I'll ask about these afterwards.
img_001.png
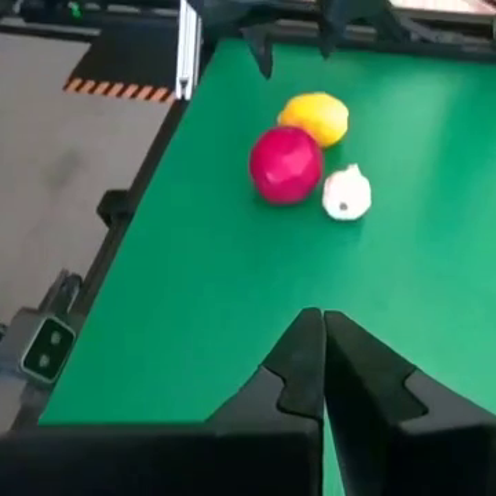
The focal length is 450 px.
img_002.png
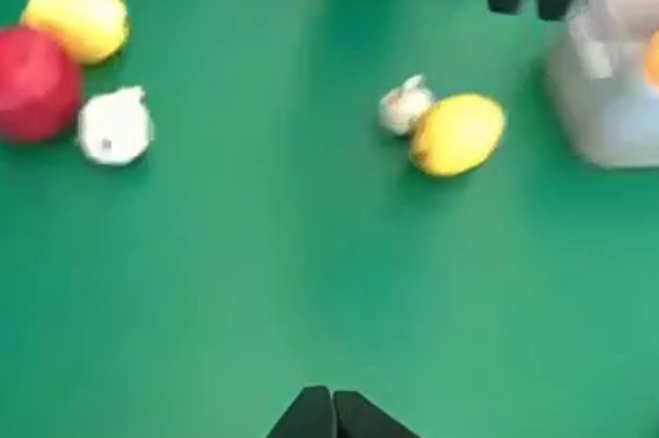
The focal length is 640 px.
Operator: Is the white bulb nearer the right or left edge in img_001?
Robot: Right.
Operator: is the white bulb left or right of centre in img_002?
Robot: Left.
